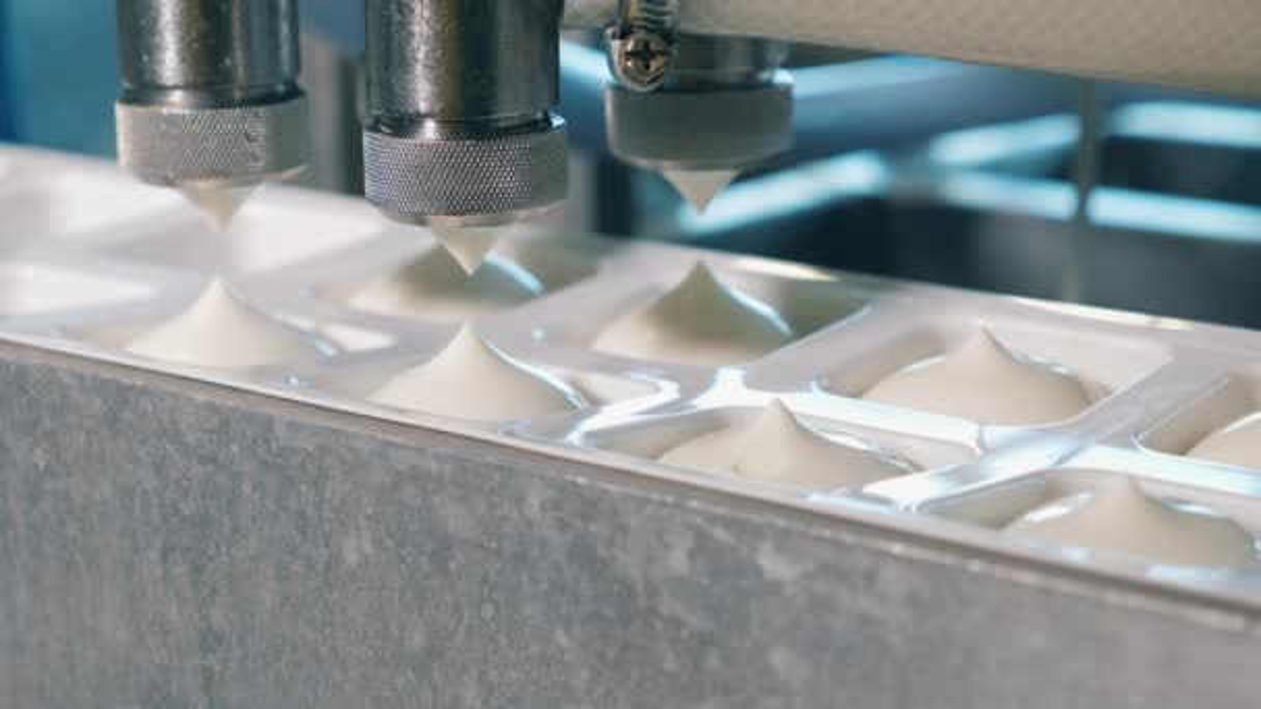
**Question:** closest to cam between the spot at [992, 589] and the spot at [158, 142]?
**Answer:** The spot at [992, 589].

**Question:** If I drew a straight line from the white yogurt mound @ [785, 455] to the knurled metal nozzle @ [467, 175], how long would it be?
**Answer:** 0.058 metres.

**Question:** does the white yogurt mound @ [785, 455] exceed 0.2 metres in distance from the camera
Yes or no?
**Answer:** Yes.

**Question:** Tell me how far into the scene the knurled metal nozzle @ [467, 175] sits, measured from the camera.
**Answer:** 0.417 metres.

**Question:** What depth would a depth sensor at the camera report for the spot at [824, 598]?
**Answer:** 0.374 metres.

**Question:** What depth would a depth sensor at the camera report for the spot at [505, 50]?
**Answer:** 0.416 metres.

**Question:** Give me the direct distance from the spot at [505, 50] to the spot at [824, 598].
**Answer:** 0.092 metres.

